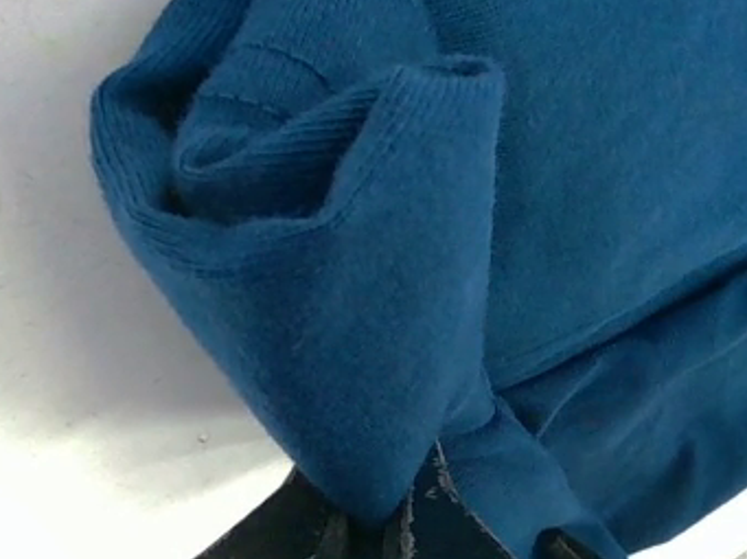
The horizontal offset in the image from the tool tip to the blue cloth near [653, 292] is 0.05 m to the right.
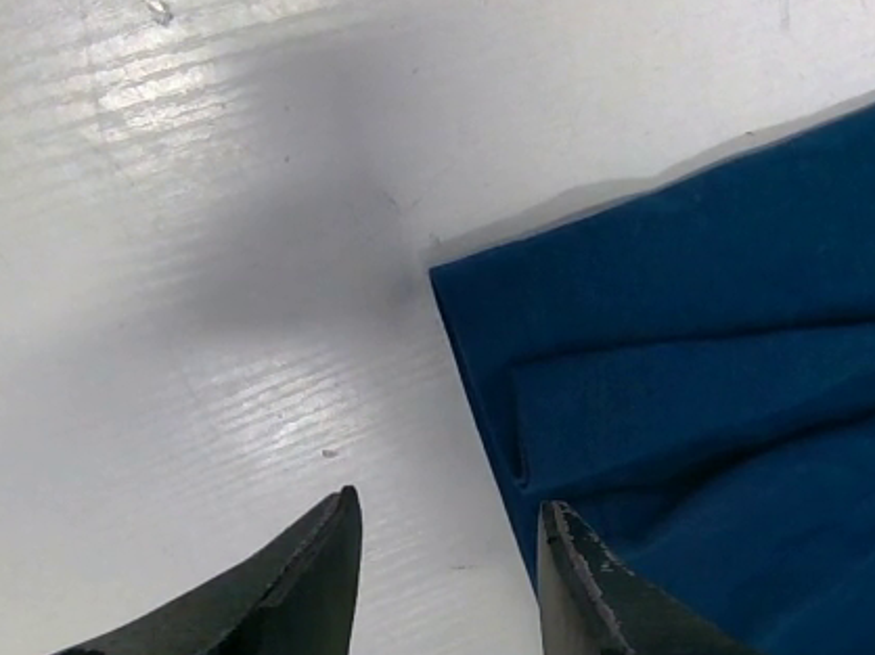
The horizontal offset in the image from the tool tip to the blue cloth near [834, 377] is 0.11 m to the right.
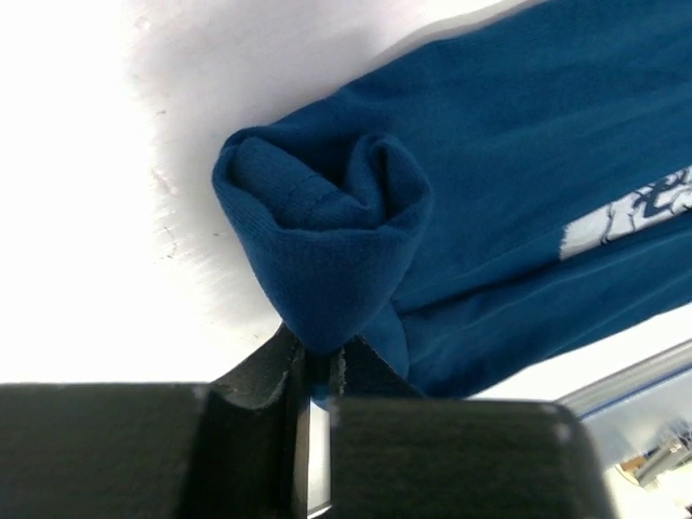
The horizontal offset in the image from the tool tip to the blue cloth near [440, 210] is 0.04 m to the right.
